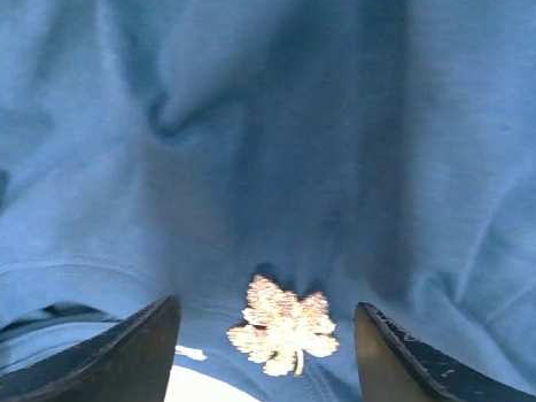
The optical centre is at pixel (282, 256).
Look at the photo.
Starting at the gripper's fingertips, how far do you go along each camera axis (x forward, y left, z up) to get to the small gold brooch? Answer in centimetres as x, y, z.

2.2, -0.7, -0.9

